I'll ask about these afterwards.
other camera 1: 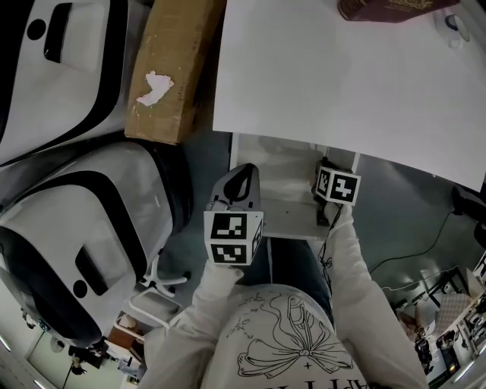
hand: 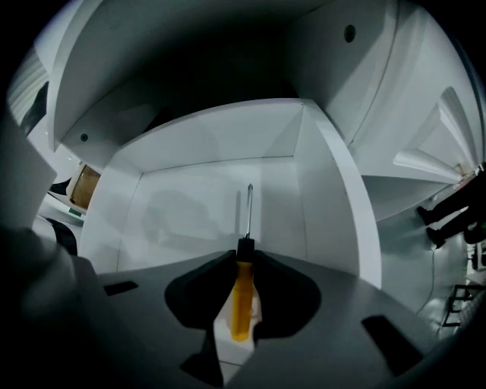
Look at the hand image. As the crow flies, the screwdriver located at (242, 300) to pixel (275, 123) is 0.194 m.
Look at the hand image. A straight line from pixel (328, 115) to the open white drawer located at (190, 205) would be 0.206 m long.
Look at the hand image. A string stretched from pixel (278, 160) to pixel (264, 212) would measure 0.081 m.
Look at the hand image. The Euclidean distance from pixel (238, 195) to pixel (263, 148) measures 0.072 m.
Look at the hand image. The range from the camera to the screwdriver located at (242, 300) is 0.095 m.
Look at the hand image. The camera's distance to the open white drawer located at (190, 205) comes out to 0.158 m.
